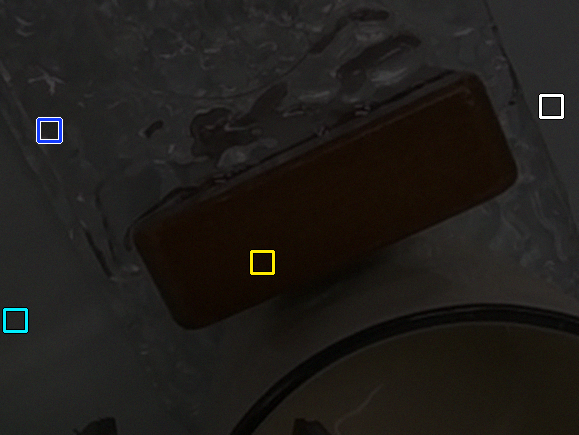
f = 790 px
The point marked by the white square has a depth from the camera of 210 mm.
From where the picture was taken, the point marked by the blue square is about 200 mm away.
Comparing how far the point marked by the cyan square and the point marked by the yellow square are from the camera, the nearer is the point marked by the yellow square.
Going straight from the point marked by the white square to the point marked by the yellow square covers 116 mm.
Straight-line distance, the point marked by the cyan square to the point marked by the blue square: 56 mm.
